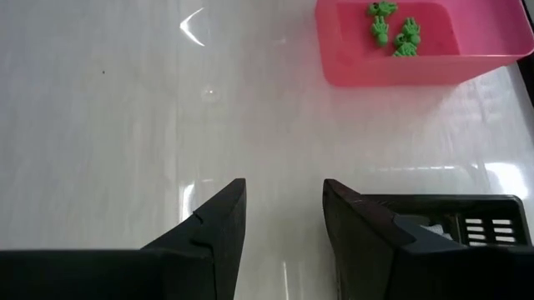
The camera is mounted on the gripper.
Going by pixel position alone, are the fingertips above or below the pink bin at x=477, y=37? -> In the picture, the fingertips are below the pink bin at x=477, y=37.
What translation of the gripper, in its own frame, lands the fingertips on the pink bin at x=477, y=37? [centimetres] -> Shift 21.9 cm to the right, 6.8 cm up and 22.2 cm forward.
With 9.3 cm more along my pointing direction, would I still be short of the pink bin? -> Yes.
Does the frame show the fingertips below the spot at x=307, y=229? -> No.
